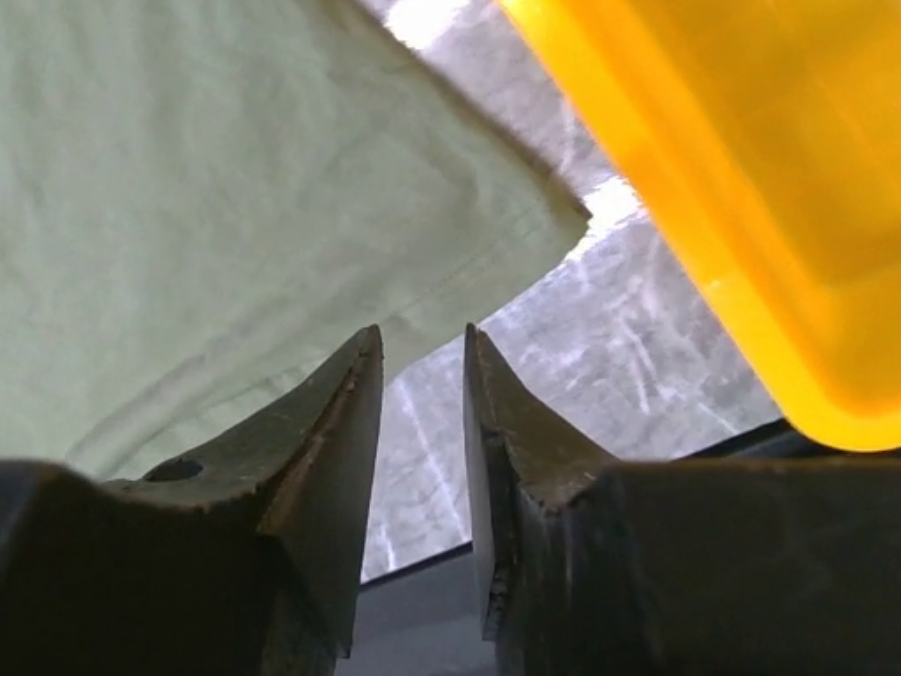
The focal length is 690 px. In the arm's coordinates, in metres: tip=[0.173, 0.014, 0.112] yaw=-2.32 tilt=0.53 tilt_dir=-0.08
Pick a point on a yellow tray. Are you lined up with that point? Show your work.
Yellow tray: at (748, 102)
Going straight down, the gripper lands at: (537, 180)
Error right in the image ≈ 0.062 m
Error up in the image ≈ 0.033 m
Image right, in the arm's axes = (cos(yaw), sin(yaw)) = (cos(-2.32), sin(-2.32)) = (-0.681, -0.732)
Image up, in the arm's axes = (-sin(yaw), cos(yaw)) = (0.732, -0.681)
Move = error right · image right + error up · image up = 0.062 · (-0.681, -0.732) + 0.033 · (0.732, -0.681) = (-0.018, -0.068) m
New position = tip + move = (0.173, 0.014) + (-0.018, -0.068) = (0.155, -0.054) m
Distance to move = √((-0.018)² + (-0.068)²) = 0.070 m
Lined up (within 0.02 m)? 0.070 ≥ 0.02, so no
